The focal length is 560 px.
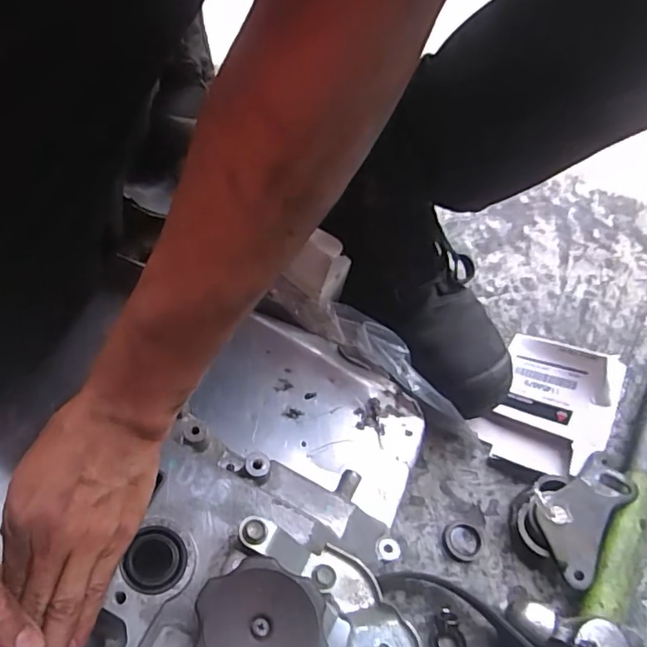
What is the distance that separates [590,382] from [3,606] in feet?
1.574

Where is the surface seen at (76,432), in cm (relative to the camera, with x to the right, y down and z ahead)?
(-14.7, 6.4, 30.5)

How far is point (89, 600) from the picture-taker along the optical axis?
0.950 ft

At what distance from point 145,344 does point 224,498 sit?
125mm

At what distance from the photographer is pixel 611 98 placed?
1.314 ft

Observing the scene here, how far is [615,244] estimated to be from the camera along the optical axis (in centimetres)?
66.9

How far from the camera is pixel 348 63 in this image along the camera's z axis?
9.91 inches

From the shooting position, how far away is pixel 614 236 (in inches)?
26.48

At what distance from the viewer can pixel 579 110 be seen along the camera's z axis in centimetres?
41.7

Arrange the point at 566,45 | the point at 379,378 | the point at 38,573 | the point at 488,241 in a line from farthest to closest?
the point at 488,241 → the point at 379,378 → the point at 566,45 → the point at 38,573

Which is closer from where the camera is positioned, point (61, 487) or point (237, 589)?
point (237, 589)

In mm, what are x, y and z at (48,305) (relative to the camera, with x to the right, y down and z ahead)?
(-219, -13, 421)

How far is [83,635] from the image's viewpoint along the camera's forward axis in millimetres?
285

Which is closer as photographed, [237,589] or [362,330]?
[237,589]

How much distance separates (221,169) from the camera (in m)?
0.274

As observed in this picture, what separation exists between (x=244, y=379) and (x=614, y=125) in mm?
301

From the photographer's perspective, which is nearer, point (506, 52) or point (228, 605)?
point (228, 605)

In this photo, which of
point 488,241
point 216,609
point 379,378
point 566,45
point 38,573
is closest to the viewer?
point 216,609

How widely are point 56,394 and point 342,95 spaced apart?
0.331m

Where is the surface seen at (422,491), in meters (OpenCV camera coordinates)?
(0.083, 0.149, 0.485)

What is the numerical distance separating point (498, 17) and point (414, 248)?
16.1 cm

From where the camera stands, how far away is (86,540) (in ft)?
0.933

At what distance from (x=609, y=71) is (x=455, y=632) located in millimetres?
396
